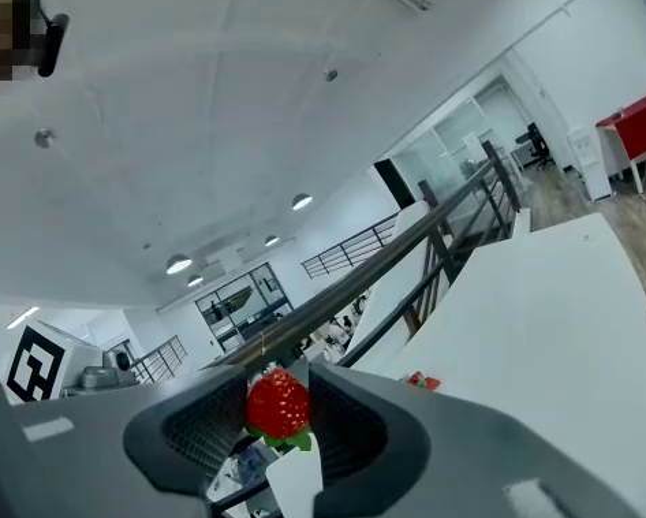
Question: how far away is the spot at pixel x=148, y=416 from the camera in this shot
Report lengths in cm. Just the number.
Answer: 5

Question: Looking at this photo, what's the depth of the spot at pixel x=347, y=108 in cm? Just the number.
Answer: 387

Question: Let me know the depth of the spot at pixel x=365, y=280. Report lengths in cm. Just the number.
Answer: 70

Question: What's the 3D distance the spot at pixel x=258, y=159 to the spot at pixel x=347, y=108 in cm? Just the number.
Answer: 217

